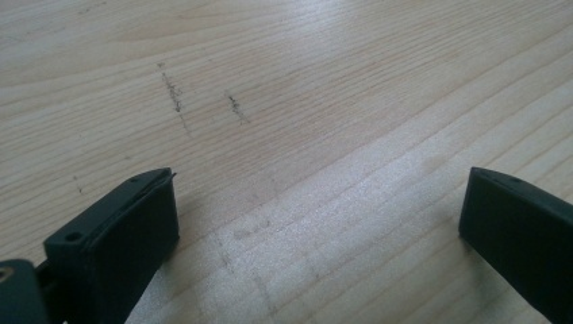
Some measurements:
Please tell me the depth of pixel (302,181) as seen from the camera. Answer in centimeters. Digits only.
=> 10.4
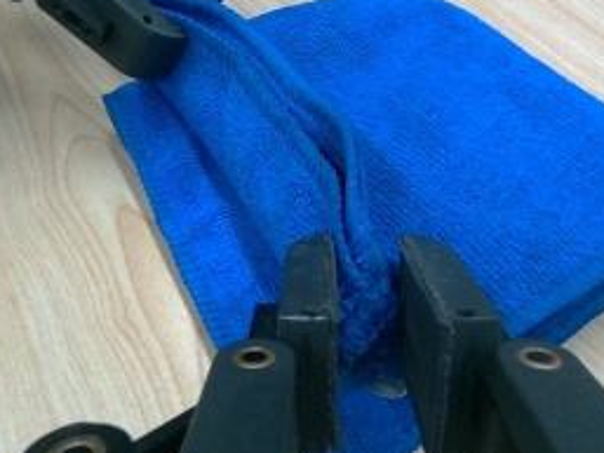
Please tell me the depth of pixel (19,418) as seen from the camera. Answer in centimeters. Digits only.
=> 13.7
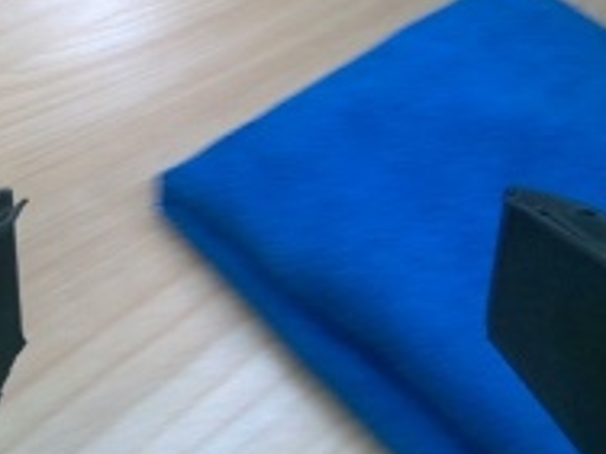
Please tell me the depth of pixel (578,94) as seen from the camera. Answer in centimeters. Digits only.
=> 23.1
